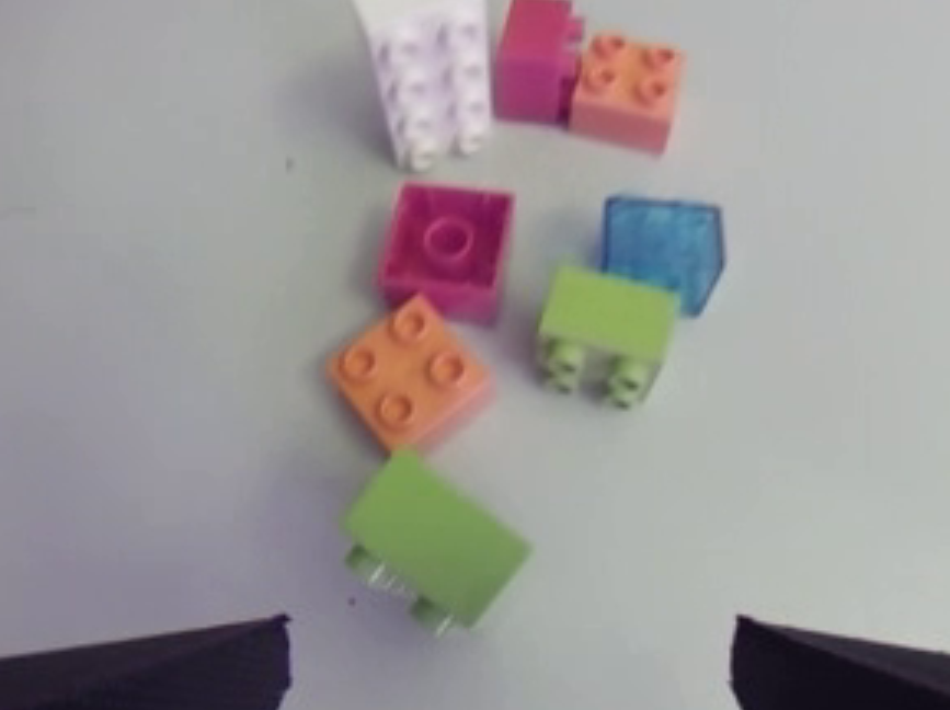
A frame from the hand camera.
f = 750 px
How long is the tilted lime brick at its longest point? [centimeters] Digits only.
3.1

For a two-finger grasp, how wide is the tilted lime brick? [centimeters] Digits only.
2.2

